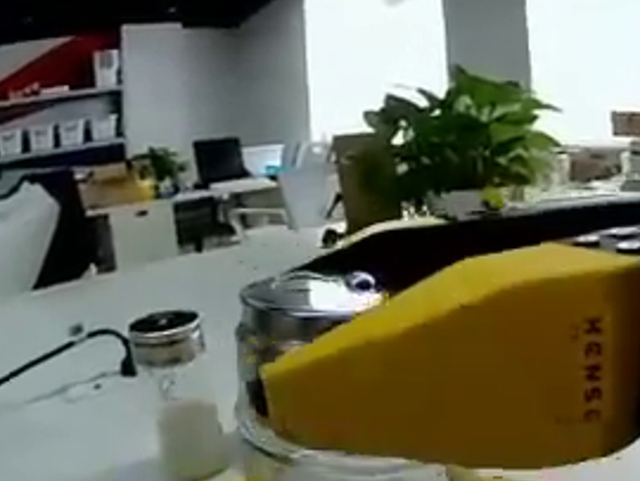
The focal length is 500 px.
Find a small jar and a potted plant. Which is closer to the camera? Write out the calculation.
Small jar: at (164, 337), depth: about 31.1 cm
Potted plant: at (463, 143), depth: about 85.2 cm
Depths: 31.1 < 85.2
Closer: small jar
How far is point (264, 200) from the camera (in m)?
3.33
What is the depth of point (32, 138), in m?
3.90
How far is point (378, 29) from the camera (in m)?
3.40
